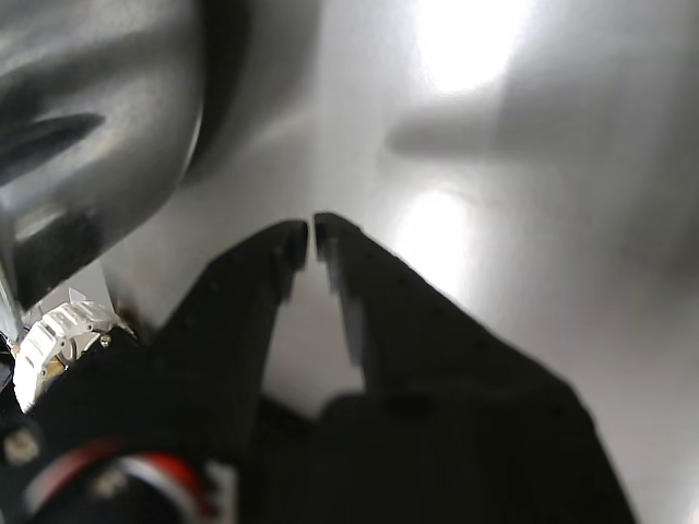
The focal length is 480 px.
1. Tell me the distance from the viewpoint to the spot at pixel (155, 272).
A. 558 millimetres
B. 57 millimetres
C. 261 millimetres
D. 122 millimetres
C
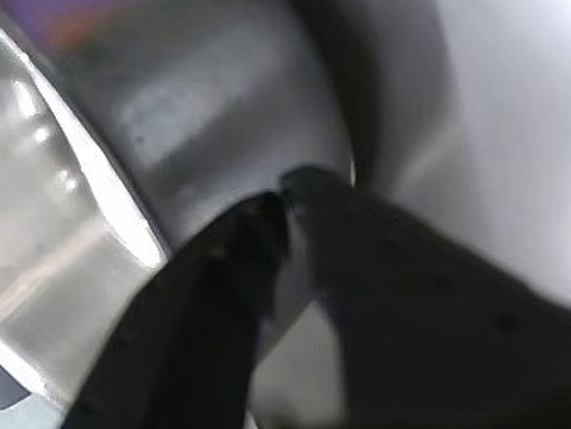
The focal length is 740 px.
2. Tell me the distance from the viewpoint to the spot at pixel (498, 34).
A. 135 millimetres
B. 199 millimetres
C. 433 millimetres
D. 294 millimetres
B
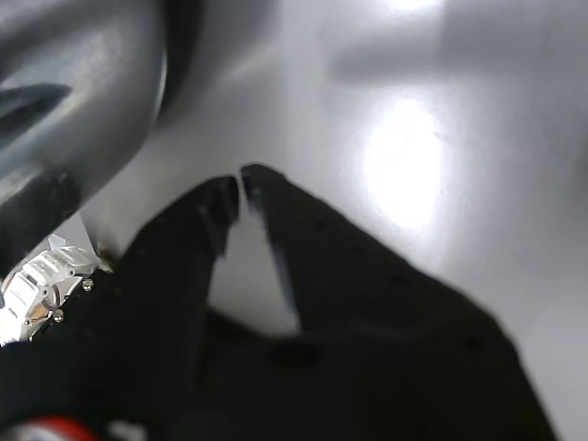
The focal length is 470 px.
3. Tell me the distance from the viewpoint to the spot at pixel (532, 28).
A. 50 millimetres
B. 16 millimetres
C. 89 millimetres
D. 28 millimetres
C
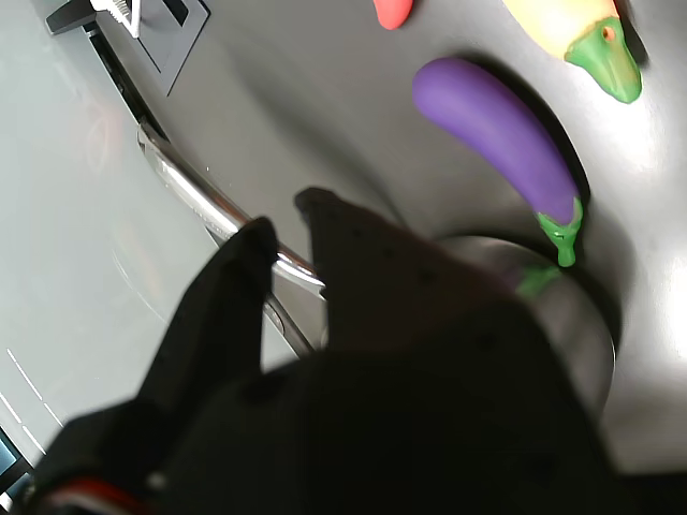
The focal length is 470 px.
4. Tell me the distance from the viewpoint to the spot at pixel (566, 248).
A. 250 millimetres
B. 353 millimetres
A
